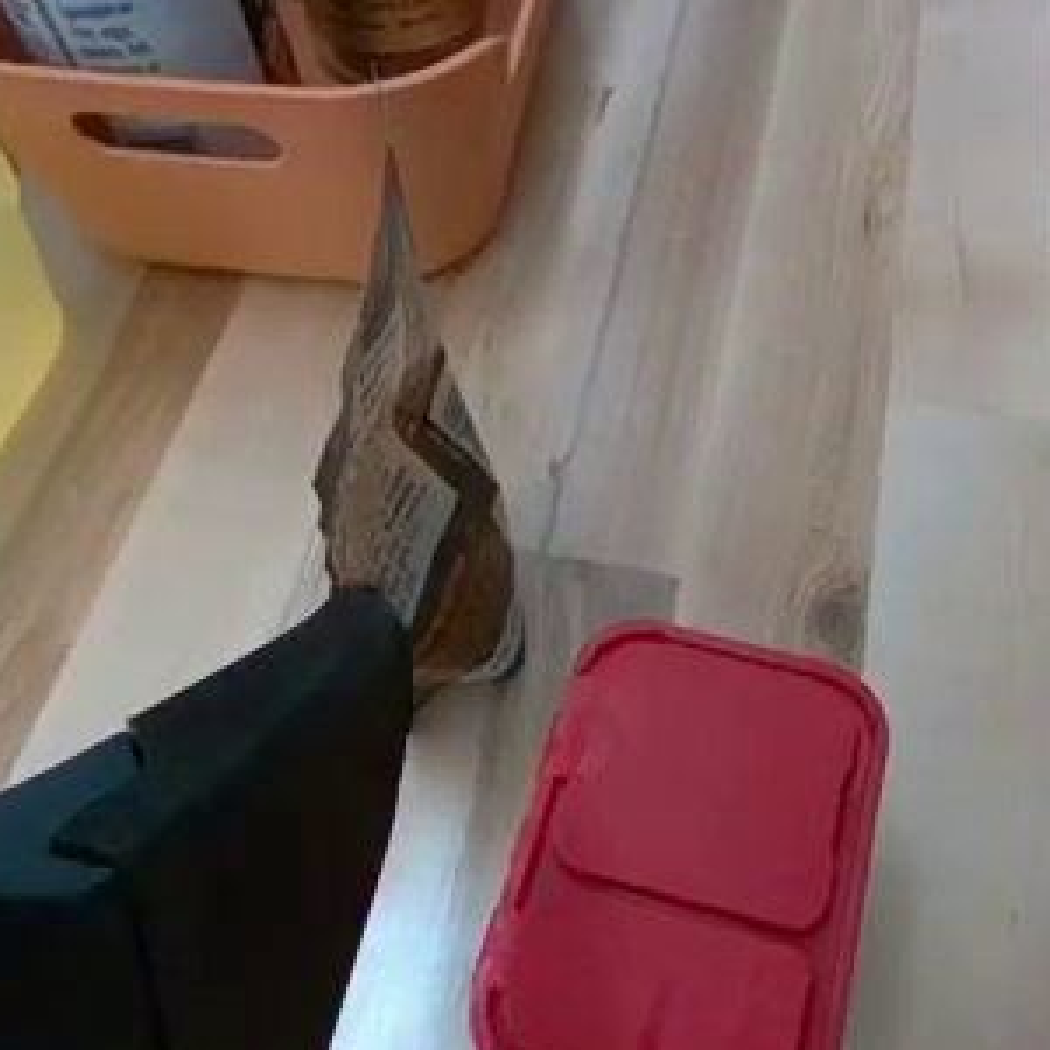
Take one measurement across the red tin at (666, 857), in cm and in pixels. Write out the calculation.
Physical size ≈ 4.9 cm
Opposite edges: (519, 833), (867, 891)
Apparent size = sqrt((867 - 519)^2 + (891 - 833)^2) = 353 px
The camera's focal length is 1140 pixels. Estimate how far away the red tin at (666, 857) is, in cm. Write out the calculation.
Depth = focal length * physical size / apparent size = 1140 * 4.9 / 353 = 15.8 cm
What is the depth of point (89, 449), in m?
0.284
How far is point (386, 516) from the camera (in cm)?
19.9
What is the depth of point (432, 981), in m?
0.221
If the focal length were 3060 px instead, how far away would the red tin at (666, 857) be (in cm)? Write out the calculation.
Depth = focal length * physical size / apparent size = 3060 * 4.9 / 353 = 42.5 cm
